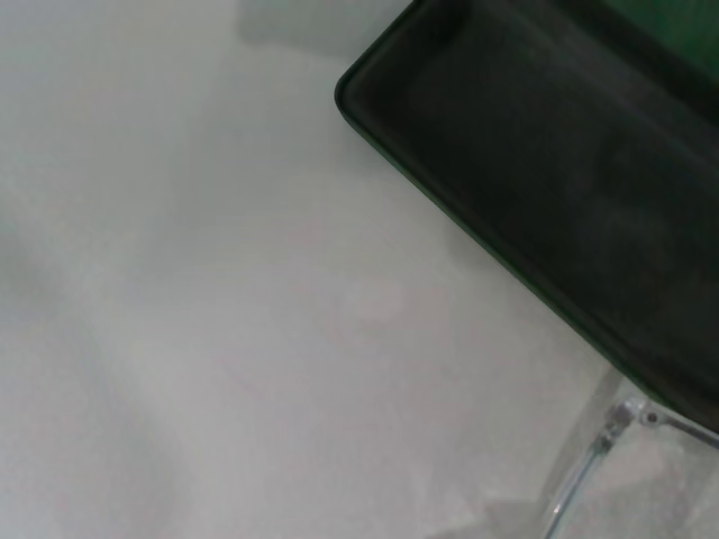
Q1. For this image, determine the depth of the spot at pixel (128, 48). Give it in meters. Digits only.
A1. 0.258

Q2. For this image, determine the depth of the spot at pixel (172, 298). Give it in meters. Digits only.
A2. 0.236

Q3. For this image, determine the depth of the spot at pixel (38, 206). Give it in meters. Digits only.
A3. 0.254

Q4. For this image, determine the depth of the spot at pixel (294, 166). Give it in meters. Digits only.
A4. 0.235

